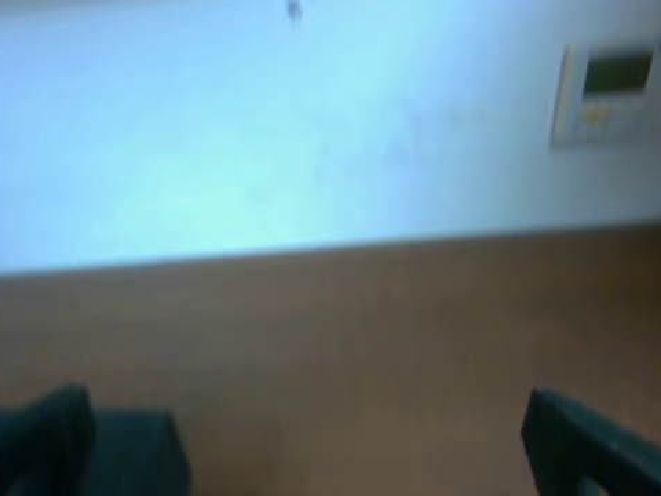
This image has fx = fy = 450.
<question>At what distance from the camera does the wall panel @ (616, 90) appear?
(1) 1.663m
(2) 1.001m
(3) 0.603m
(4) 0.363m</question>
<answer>3</answer>
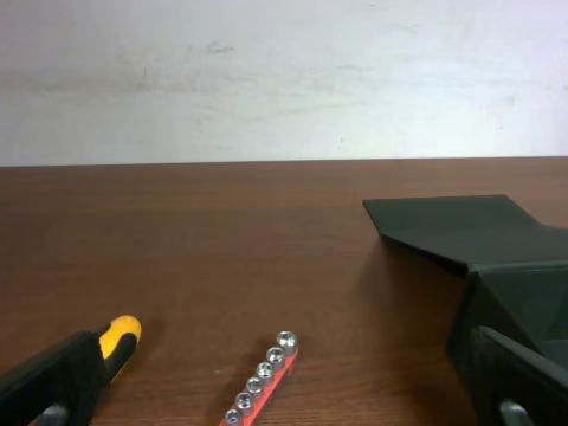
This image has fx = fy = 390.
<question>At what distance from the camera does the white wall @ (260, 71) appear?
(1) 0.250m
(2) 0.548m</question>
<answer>2</answer>
